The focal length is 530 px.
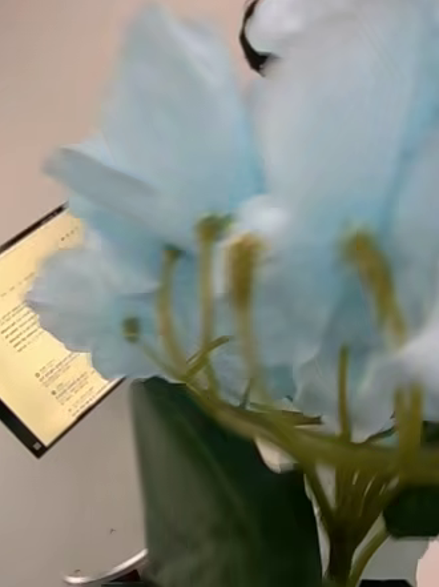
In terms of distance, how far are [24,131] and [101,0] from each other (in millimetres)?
583

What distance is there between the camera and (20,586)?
251.9cm

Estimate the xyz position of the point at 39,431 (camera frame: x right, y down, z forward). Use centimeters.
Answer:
(-63.1, 48.6, 182.4)

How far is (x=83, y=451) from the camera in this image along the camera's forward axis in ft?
7.883

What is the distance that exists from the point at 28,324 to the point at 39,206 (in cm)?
59.0

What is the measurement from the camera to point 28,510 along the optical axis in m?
2.437

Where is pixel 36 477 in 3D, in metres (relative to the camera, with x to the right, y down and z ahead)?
(-0.852, 0.857, 2.407)

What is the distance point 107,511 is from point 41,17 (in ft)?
7.052

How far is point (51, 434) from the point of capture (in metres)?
1.837

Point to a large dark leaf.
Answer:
(230,550)

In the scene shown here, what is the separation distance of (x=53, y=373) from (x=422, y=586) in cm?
163.5

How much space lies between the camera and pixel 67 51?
84.22 inches

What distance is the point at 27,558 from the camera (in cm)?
249.1

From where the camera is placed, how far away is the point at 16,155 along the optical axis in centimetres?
219.1

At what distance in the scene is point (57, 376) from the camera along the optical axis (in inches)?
73.98
